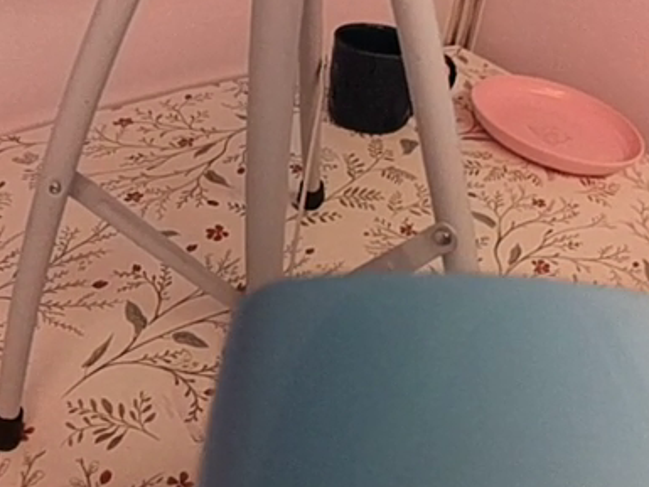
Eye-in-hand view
| point (x=388, y=206) observed depth (inches) | 18 |
| shallower of point (x=547, y=255) and point (x=68, y=356) | point (x=68, y=356) |
| distance between point (x=388, y=206) and point (x=606, y=37) (inches) | 17 |
| Distance (point (x=584, y=393), point (x=459, y=268)) (inches) | 6 |
| distance from camera to point (x=182, y=417) (inches) | 11 |
| point (x=459, y=268) depth estimate (inches) | 8 |
| closest between point (x=606, y=37) and point (x=584, y=393) | point (x=584, y=393) |
| point (x=547, y=255) ↔ point (x=182, y=417) distance (inches) | 12 |
